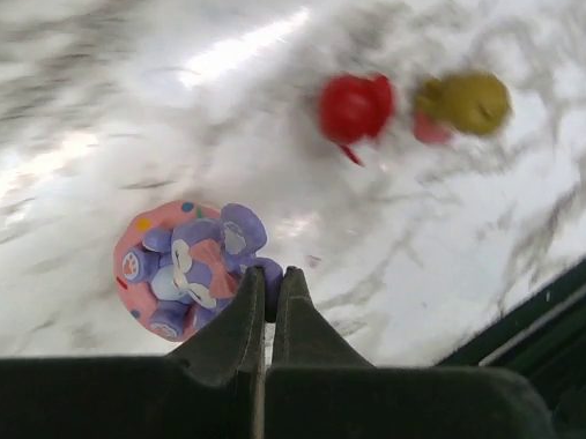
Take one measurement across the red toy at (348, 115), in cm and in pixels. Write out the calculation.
Real span ≈ 3.4 cm
Endpoints: (333, 141), (373, 77)
Apparent span = √((373 - 333)² + (141 - 77)²) = 75 px
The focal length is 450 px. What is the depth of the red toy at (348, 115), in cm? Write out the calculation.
Distance from the camera = focal length · real span / apparent span = 450 · 3.4 / 75 = 20.4 cm
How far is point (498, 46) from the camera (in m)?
0.273
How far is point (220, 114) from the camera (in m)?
0.237
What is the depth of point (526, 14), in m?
0.275
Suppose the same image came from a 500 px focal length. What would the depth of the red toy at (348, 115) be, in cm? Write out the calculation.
Distance from the camera = focal length · real span / apparent span = 500 · 3.4 / 75 = 22.7 cm
